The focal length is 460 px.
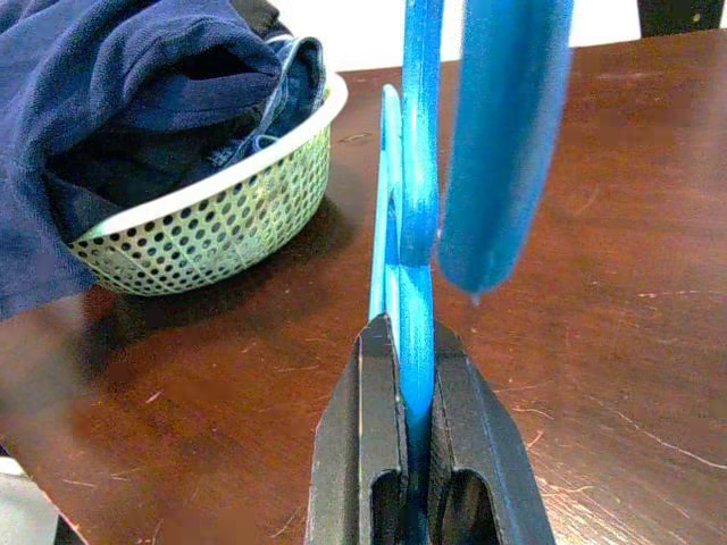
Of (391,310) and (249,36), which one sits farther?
(249,36)

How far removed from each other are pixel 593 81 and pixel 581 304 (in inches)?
11.86

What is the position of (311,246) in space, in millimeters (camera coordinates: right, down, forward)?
(-36, -15, 328)

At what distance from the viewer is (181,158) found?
0.237 m

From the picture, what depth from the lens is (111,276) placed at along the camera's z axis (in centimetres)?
25.9

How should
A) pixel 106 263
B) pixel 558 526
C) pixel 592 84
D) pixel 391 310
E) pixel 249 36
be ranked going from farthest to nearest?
pixel 592 84
pixel 106 263
pixel 249 36
pixel 558 526
pixel 391 310

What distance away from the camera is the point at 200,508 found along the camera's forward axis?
0.197m

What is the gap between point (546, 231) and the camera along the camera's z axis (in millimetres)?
273

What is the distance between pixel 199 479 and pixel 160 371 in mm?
86

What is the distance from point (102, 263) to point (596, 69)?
459mm

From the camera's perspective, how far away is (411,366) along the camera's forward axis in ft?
0.255

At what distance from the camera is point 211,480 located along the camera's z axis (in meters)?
0.206

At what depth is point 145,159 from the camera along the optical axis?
9.04 inches

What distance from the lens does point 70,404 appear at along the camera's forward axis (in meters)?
0.272

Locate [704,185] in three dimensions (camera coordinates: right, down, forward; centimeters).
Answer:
(20.1, -4.8, 26.7)

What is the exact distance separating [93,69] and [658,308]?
0.276 m

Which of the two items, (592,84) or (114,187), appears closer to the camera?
(114,187)

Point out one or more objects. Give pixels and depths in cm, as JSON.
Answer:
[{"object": "blue bar", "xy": [417, 284], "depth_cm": 8.1}, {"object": "pale green perforated basket", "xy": [217, 233], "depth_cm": 25.5}]
